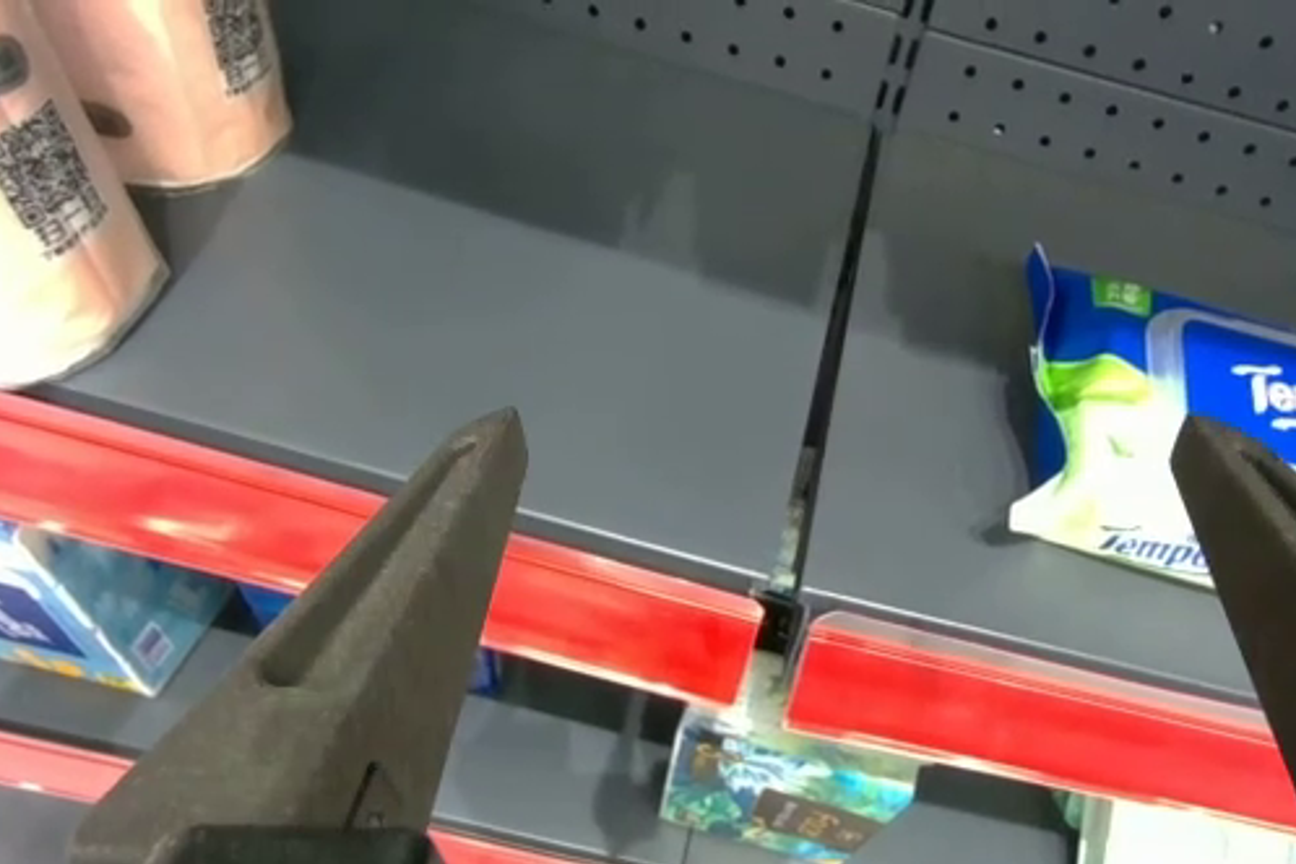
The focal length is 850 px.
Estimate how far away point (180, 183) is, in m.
0.316
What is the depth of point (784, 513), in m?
0.289
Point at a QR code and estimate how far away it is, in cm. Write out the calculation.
Location: (35, 160)
Edges: (11, 204), (83, 161)
Apparent size = √((83 − 11)² + (204 − 161)²) = 84 px
Actual size ≈ 2.2 cm
Depth = focal length × actual size / apparent size = 850 × 2.2 / 84 = 22.3 cm
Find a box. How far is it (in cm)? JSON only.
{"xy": [81, 610], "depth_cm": 51.0}
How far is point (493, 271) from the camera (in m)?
0.327
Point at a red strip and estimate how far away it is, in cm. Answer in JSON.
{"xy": [925, 693], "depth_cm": 27.4}
